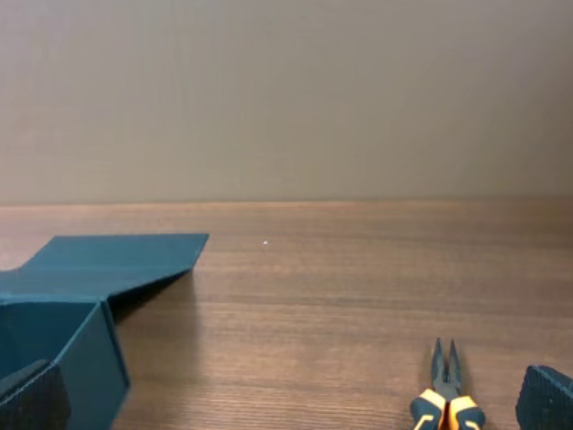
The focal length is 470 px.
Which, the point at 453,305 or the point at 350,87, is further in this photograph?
the point at 350,87

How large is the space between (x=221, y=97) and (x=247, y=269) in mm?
230

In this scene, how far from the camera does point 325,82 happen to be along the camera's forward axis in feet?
1.852

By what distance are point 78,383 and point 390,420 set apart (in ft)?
0.650

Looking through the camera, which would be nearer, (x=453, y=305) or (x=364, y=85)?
(x=453, y=305)

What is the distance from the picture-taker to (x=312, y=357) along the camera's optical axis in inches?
14.45

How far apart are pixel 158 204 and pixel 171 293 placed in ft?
0.752

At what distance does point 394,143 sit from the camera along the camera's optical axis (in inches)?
23.18

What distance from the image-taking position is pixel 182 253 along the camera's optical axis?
52.9 cm

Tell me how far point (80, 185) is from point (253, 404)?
1.550 ft

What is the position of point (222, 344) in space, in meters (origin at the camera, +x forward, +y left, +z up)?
(0.387, 0.052, -0.106)

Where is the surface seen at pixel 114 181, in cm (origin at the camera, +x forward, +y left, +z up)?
(66.2, 24.1, 4.8)

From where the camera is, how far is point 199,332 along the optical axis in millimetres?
402

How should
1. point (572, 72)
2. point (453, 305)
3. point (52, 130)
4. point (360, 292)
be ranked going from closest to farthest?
point (453, 305), point (360, 292), point (572, 72), point (52, 130)

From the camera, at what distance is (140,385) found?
13.84 inches

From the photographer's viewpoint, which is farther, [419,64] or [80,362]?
[419,64]

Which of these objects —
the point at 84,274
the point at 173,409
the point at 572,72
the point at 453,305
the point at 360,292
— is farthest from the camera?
the point at 572,72

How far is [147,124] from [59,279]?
0.255m

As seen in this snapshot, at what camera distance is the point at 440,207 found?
58.9 cm

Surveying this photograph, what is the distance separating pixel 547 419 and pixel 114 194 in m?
0.660

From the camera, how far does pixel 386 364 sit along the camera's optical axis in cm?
35.3

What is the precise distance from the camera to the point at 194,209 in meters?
0.636

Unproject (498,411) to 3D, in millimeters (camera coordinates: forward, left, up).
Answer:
(306, -141, -131)
